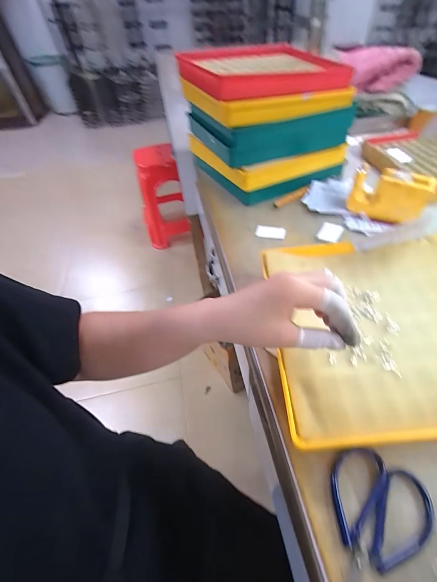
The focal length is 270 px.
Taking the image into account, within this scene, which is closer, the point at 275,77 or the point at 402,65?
the point at 275,77

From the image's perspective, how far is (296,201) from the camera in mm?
569

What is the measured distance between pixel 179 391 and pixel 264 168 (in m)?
0.875

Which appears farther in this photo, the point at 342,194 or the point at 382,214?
the point at 342,194

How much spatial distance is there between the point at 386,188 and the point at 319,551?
1.719 ft

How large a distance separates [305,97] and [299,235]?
24.6cm

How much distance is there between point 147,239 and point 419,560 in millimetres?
1850

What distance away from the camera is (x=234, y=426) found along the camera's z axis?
3.187 ft

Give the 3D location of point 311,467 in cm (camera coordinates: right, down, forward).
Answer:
(8.8, 16.7, 23.5)

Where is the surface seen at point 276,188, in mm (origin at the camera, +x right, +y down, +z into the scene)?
(124, -208, 583)

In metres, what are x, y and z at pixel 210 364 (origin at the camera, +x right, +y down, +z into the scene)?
(-0.026, 0.311, 1.113)

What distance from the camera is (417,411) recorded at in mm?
240

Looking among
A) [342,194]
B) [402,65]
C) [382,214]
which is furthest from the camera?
[402,65]

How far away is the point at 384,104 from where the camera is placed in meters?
0.846

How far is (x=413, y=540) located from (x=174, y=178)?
167.1cm

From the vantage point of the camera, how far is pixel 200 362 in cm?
112.3

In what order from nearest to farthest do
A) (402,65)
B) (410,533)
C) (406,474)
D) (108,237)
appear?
(410,533) → (406,474) → (402,65) → (108,237)

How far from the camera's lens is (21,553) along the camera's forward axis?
204 mm

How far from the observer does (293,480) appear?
23.4 centimetres

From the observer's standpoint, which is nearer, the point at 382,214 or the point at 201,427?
the point at 382,214

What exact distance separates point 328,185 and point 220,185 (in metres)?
0.234

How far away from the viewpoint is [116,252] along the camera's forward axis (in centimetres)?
194.5

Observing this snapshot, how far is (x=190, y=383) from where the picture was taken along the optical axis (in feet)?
3.587
